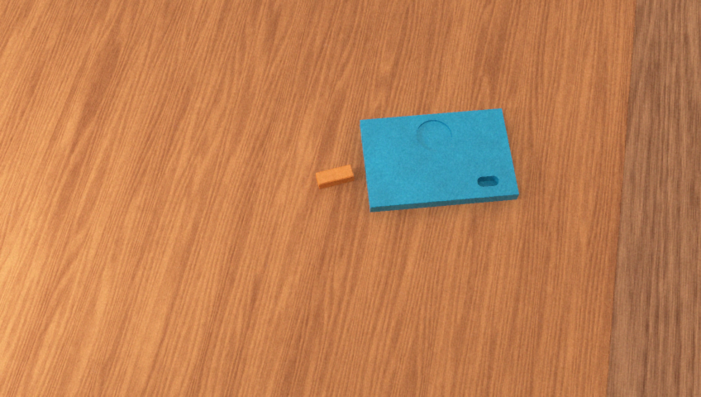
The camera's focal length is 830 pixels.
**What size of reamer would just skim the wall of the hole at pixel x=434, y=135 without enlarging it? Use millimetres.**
about 52 millimeters

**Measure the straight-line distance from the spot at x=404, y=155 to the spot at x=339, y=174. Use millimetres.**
about 99 millimeters

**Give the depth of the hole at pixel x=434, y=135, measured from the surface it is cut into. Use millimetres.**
about 4 millimeters

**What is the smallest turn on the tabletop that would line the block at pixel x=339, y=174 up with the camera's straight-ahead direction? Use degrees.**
about 73 deg

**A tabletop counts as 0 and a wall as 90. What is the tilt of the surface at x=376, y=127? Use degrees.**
about 0 deg

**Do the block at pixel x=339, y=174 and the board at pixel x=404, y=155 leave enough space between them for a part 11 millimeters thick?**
yes

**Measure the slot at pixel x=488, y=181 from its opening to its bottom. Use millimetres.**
about 16 millimeters

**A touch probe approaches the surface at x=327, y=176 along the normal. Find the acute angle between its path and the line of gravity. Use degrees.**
about 1 deg

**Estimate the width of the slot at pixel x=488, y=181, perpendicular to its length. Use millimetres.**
about 16 millimeters

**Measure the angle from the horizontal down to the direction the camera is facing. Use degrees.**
about 66 deg

